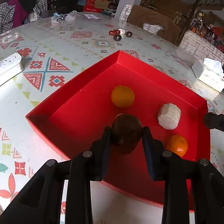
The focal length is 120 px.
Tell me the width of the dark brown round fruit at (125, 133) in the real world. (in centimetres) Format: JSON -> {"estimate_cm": 2.8}
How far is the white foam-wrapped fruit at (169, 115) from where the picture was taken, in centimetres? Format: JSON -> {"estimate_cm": 18.0}
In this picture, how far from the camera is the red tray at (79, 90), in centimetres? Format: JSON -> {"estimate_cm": 19.5}
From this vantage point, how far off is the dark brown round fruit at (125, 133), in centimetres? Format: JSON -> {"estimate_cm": 10.1}
